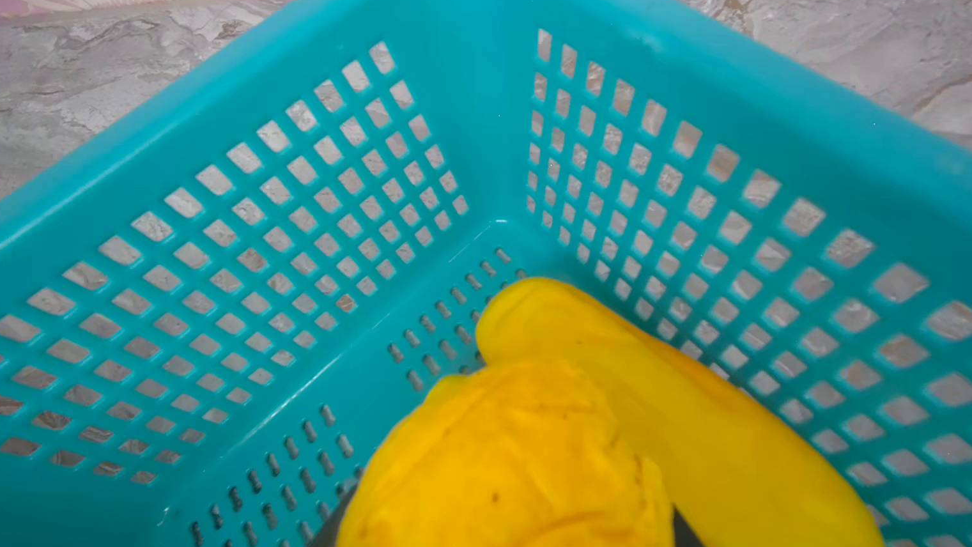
In the wrist view, the vertical jog that puts the tool tip in line with the yellow oblong fruit located at (785,525) is 1.7 cm down.
The lateral shift required before the jaws line up with the yellow oblong fruit located at (785,525) is 7.2 cm right.
Looking down the gripper's axis, the fingertips are behind the yellow oblong fruit located at (785,525) by 0.9 cm.
